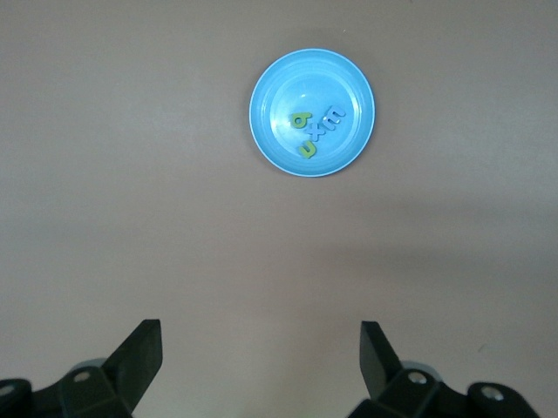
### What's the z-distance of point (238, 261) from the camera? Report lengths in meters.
0.610 m

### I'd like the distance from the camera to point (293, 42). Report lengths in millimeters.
546 mm

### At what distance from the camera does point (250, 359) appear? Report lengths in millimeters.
639 mm

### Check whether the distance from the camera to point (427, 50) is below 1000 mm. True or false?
True

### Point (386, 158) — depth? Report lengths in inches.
22.3 in

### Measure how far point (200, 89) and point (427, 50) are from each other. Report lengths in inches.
14.8 in

